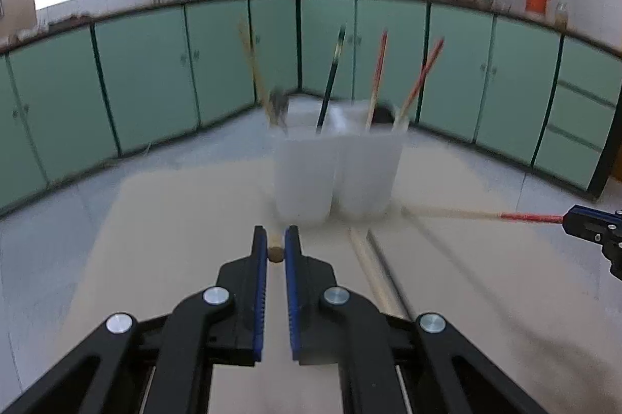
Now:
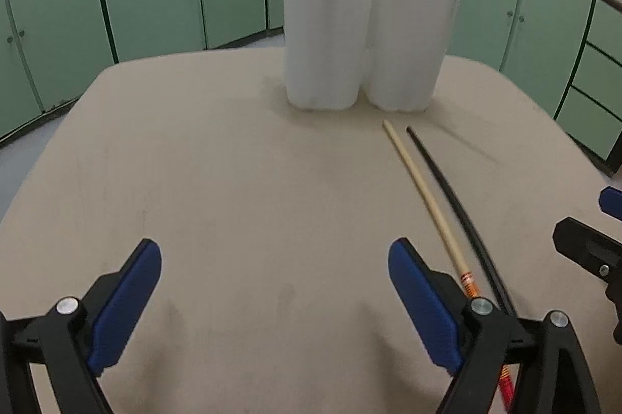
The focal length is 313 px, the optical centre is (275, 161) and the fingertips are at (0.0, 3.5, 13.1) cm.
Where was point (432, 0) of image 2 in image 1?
[383, 144]
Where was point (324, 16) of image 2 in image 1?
[301, 167]
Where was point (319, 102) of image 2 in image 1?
[301, 217]
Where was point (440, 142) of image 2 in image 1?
[392, 243]
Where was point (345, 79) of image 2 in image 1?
[320, 201]
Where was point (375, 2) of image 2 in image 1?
[339, 152]
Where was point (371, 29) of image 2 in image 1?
[337, 168]
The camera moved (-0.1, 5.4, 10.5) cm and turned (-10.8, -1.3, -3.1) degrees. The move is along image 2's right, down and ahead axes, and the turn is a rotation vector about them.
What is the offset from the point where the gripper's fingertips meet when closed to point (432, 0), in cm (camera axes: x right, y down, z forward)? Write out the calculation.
In image 1: (383, 144)
Lens distortion: too large to triangulate
Depth ≈ 19.8 cm
Right of the camera ≈ 12.3 cm
Down from the camera ≈ -12.7 cm
Offset = (right, down, depth) - fingertips = (12.3, -12.7, 19.8) - (0.0, 3.5, 13.1) = (12.3, -16.2, 6.7) cm
Between the fingers? no
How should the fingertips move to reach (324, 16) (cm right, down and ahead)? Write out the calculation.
In image 1: (301, 167)
Lens distortion: too large to triangulate
Depth ≈ 21.4 cm
Right of the camera ≈ 3.7 cm
Down from the camera ≈ -10.9 cm
Offset = (right, down, depth) - fingertips = (3.7, -10.9, 21.4) - (0.0, 3.5, 13.1) = (3.7, -14.4, 8.3) cm
Between the fingers? no
